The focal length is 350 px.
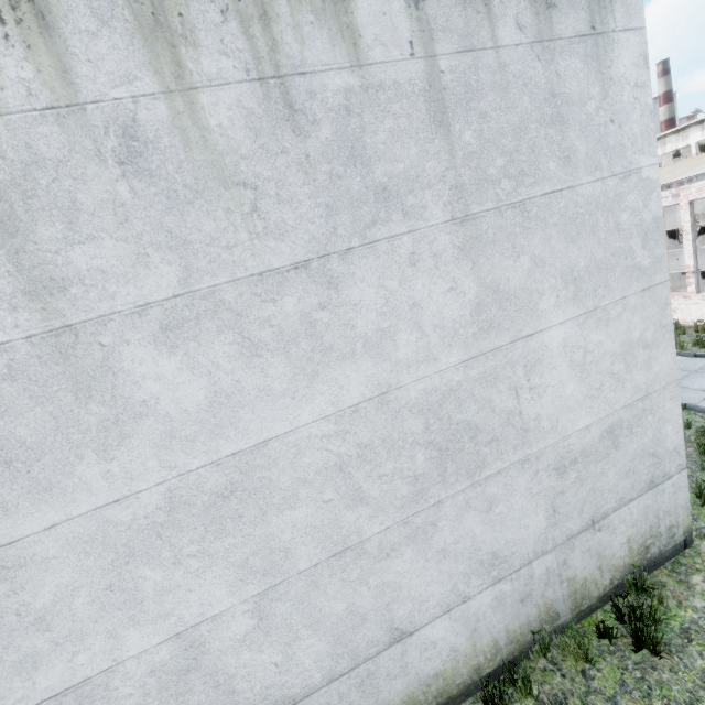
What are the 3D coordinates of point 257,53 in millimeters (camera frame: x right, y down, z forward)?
(-726, -2279, 2686)

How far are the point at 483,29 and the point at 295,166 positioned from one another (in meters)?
2.22

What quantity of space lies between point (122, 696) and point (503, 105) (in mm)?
6260

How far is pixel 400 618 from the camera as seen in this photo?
373cm

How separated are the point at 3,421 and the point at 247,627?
103 inches

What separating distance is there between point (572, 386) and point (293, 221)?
140 inches

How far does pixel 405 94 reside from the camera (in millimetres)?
3070

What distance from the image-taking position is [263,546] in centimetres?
318

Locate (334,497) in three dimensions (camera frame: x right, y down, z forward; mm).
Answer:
(-172, 1368, 3328)

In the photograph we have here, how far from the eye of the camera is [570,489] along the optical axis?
4258mm

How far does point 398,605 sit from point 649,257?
16.0 feet

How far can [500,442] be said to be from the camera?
3852 mm

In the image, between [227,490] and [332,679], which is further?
[332,679]

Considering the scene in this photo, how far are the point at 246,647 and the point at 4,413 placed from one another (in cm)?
282

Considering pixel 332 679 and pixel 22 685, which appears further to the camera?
pixel 332 679

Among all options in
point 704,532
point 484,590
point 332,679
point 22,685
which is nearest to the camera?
point 22,685

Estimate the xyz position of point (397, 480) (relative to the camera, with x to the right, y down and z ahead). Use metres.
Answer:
(0.44, 1.28, 3.51)

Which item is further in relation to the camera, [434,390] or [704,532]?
[704,532]

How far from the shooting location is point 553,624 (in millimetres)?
4316

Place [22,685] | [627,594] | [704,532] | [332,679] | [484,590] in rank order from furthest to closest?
1. [704,532]
2. [627,594]
3. [484,590]
4. [332,679]
5. [22,685]

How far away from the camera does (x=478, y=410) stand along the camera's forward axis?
3.71 meters

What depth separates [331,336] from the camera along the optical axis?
10.3 feet

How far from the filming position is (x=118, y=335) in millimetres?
2633
